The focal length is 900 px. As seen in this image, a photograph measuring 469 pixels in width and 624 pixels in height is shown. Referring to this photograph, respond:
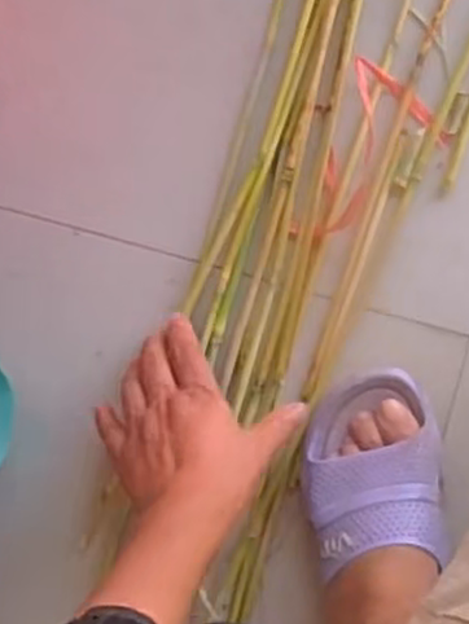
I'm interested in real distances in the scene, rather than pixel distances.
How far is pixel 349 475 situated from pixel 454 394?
9.4 cm

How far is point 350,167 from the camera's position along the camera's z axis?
0.623 metres

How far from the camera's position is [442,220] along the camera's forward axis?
62.0 cm

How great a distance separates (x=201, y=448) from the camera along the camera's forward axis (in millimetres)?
541

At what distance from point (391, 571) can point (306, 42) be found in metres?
0.354

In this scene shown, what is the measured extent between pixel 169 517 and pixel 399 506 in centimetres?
17.3

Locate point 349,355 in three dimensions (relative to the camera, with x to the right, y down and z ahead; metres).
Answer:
(0.080, 0.030, 0.632)

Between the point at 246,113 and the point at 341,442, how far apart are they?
9.41 inches

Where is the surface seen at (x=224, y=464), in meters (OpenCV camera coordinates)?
(-0.005, 0.086, 0.534)

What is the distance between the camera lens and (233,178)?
63.6 cm

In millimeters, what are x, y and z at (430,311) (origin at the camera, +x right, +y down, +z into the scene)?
(138, -1, 628)

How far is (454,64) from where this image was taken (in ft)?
2.007

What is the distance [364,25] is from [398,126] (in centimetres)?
7.5

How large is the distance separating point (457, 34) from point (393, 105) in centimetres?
6.9

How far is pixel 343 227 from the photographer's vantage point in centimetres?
62.8

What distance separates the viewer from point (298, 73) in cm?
61.9

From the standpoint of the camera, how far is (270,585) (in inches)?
25.74

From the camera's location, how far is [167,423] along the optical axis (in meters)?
0.563
